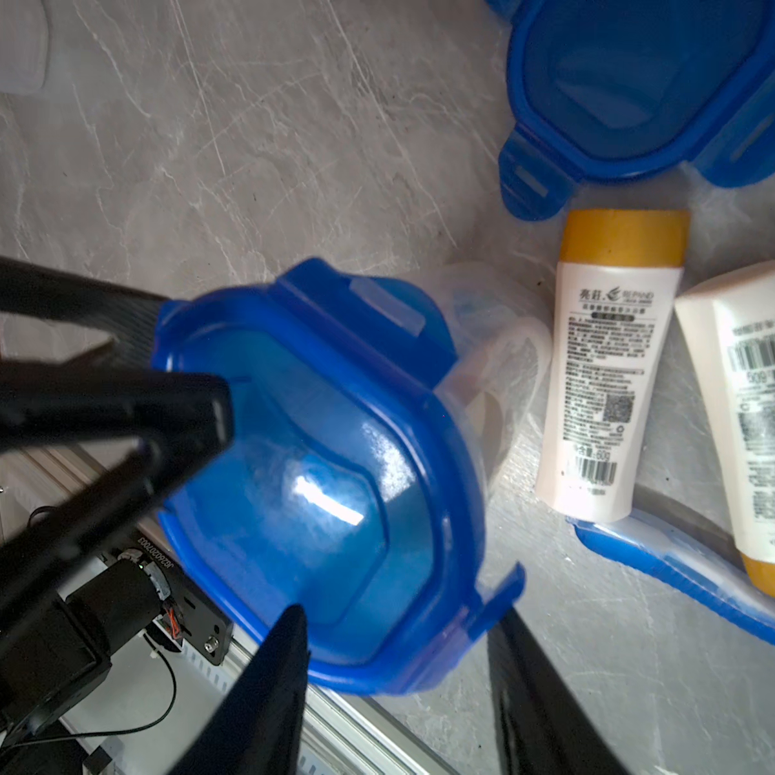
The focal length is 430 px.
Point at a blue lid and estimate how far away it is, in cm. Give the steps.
Pixel: (331, 518)
Opposite edges: (262, 286), (386, 692)
Span in pixels = √((386 - 262)² + (692 - 286)²) = 425 px
Physical span ≈ 8.1 cm
Depth = focal length × physical span / span in pixels = 430 × 8.1 / 425 = 8.2 cm
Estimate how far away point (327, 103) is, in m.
0.21
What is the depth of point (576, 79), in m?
0.16
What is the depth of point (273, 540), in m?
0.10
